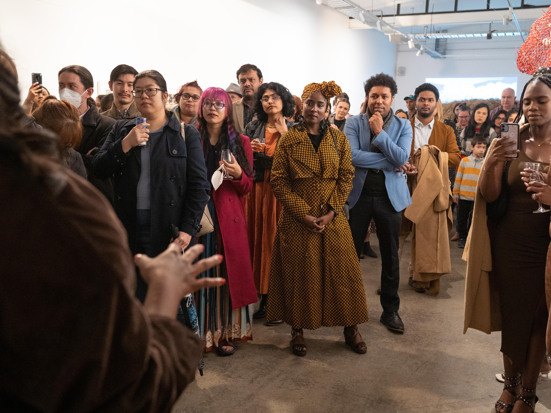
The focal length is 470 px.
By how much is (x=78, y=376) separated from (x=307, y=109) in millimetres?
2541

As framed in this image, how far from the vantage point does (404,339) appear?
3268mm

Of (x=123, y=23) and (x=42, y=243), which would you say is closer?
(x=42, y=243)

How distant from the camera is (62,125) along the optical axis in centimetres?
230

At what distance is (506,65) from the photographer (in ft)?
51.7

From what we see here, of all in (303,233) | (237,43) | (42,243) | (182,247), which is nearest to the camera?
(42,243)

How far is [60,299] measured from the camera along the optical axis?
609 mm

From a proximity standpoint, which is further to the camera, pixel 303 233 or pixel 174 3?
pixel 174 3

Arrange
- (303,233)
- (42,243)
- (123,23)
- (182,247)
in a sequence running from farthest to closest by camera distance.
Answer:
(123,23) → (303,233) → (182,247) → (42,243)

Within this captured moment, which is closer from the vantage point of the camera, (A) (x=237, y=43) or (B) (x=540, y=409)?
(B) (x=540, y=409)

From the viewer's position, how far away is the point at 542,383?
2.67 metres

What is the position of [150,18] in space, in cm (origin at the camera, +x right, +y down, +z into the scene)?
(-174, -262, 653)

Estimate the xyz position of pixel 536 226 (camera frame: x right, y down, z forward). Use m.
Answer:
(1.23, 0.10, 2.20)

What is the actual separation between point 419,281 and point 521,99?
2.28 metres

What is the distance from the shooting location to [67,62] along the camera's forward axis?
539 cm

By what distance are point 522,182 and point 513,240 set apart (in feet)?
0.93

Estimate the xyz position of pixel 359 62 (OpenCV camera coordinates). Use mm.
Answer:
(2451, -4185, 13606)

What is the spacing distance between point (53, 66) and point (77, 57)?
0.37 meters

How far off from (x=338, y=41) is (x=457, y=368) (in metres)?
10.8

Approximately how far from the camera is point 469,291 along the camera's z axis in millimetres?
2429

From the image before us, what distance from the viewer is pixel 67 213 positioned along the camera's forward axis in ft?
2.03

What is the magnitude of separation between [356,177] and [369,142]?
0.90ft

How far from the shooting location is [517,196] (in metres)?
2.24
